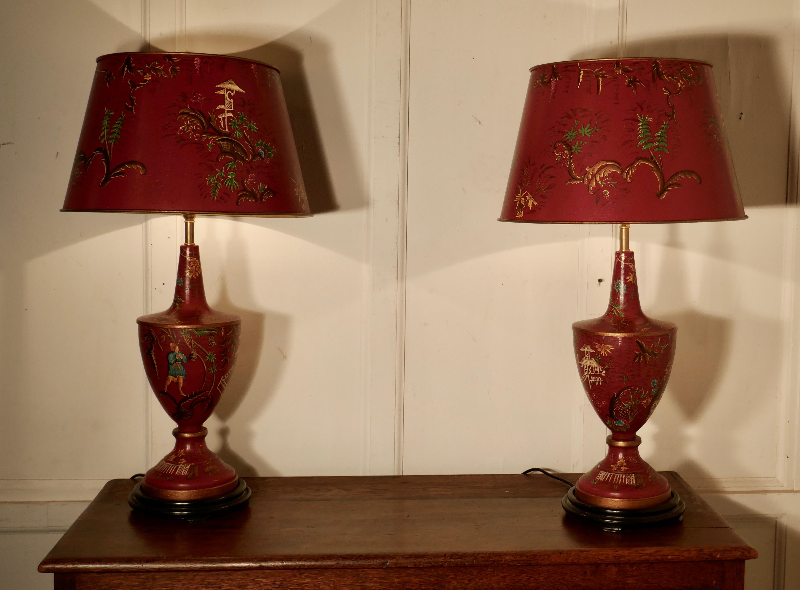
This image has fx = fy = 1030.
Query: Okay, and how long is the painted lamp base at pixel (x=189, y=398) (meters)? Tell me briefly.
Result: I make the painted lamp base at pixel (x=189, y=398) about 0.49m.
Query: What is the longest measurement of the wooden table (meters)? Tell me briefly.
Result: Looks like 1.08m.
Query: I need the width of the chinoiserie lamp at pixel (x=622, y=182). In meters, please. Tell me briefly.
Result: Probably around 0.37m.
